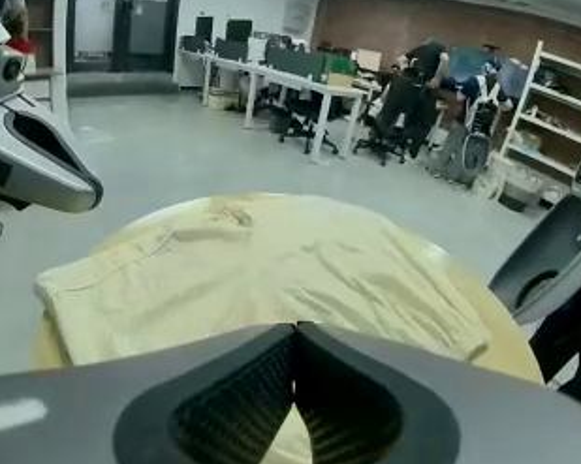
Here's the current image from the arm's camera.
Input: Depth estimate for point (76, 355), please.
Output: 0.223 m
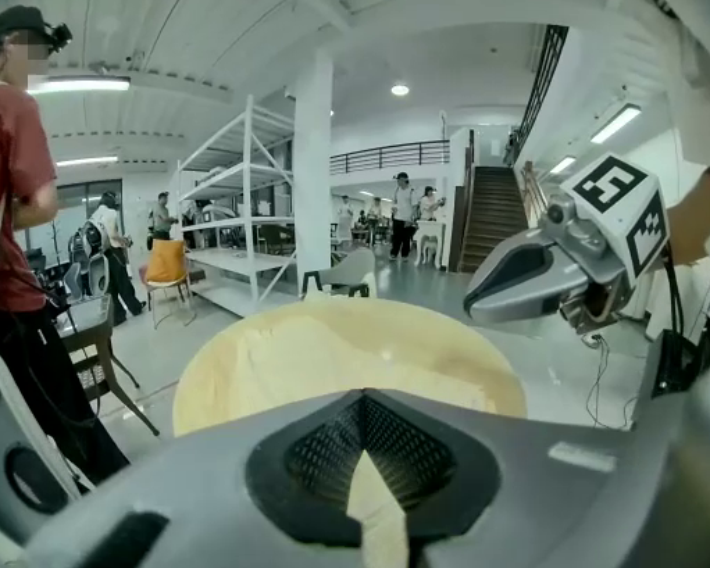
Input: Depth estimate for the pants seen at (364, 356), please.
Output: 0.353 m
